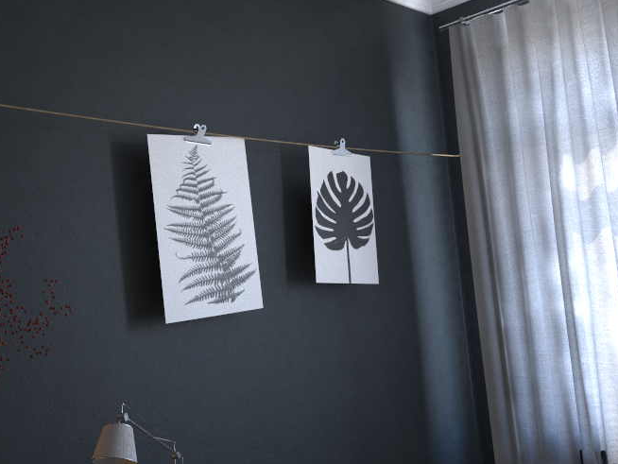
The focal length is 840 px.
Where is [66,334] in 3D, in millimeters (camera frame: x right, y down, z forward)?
(-776, 327, 2650)

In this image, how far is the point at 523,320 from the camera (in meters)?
3.90

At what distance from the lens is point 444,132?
174 inches

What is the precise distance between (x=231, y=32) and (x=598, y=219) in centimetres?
177

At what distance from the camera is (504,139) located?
399 cm

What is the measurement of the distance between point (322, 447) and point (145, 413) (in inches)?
35.3

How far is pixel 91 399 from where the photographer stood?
2685mm

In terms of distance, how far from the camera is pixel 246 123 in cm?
337

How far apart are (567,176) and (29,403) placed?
250 cm

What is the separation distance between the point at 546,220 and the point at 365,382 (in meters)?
1.10

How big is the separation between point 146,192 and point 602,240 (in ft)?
6.52

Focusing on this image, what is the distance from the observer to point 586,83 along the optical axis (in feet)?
12.4

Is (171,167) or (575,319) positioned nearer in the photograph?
(171,167)

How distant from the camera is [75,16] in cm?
283

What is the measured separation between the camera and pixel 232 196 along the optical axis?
3134 mm

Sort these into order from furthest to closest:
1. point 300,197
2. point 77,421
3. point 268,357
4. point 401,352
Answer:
1. point 401,352
2. point 300,197
3. point 268,357
4. point 77,421

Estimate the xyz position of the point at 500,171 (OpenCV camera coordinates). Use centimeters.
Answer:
(89, -28, 399)

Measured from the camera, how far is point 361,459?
3.61 meters

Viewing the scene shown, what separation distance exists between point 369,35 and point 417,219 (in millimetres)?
928

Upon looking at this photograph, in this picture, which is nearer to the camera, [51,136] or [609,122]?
[51,136]

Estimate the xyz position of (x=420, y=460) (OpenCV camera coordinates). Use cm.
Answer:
(50, 104, 390)

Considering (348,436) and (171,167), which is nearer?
(171,167)

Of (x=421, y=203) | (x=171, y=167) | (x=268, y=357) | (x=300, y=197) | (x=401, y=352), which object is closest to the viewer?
(x=171, y=167)
